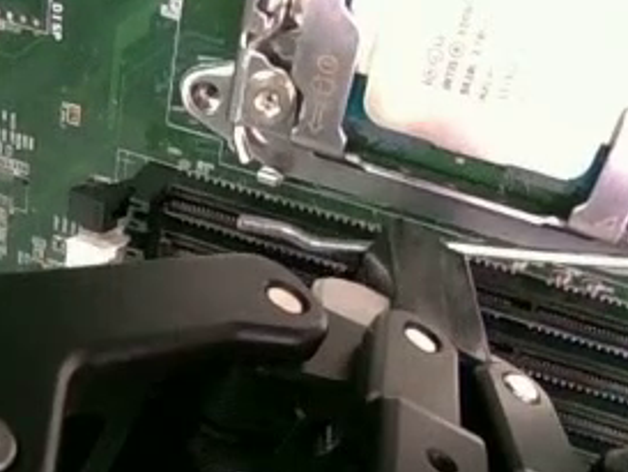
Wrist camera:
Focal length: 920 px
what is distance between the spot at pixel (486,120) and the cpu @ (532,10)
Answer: 0.7 inches
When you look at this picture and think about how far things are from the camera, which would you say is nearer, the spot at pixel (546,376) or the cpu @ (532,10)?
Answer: the cpu @ (532,10)
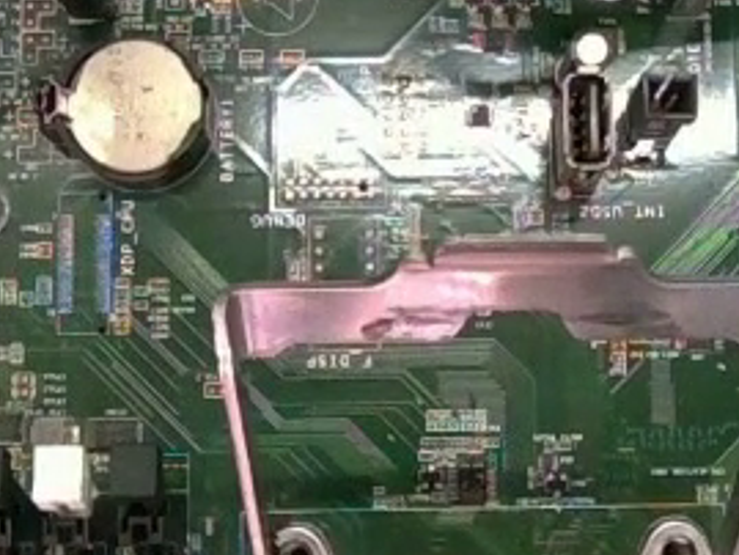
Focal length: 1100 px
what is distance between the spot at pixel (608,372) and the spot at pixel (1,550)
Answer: 3.6 inches
